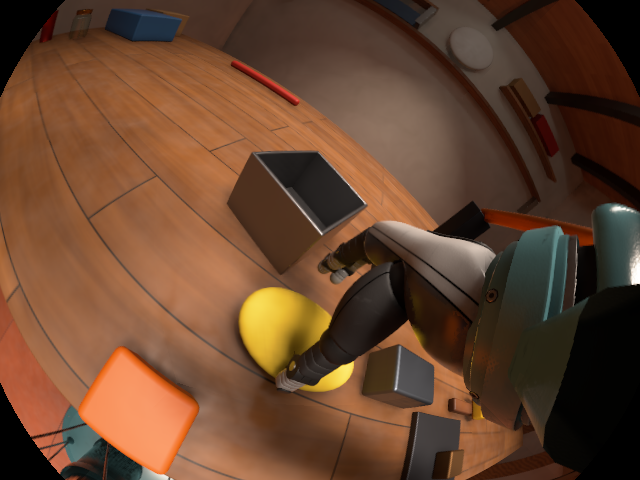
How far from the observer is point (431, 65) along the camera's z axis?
1527 mm

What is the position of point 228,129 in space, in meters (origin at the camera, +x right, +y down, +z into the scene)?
(-0.169, -0.204, 0.328)

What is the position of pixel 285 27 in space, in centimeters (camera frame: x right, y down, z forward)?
(-42.2, -260.2, 162.0)

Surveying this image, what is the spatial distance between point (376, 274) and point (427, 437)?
1.039ft

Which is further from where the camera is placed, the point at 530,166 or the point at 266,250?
the point at 530,166

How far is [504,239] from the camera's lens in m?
2.35

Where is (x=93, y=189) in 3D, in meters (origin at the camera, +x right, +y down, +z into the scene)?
(-0.238, -0.053, 0.124)

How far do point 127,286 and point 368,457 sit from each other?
0.969 feet

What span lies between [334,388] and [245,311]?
0.371 ft

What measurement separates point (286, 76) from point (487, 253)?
2.87 meters

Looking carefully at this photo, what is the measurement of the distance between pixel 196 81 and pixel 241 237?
0.49 meters

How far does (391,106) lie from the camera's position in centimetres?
197.0

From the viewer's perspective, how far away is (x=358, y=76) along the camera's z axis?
1.86m

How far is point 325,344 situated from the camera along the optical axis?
9.5 cm

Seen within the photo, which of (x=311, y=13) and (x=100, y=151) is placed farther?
(x=311, y=13)

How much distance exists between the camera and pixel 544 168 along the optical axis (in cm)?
155.6

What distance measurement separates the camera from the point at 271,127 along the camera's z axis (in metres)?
0.43

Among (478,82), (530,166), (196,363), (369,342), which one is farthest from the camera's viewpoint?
(530,166)

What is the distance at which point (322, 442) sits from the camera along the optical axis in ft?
0.44

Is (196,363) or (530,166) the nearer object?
(196,363)

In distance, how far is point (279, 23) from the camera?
1590 millimetres

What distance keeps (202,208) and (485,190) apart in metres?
3.05

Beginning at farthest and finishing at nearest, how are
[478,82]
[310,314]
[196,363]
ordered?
1. [478,82]
2. [310,314]
3. [196,363]
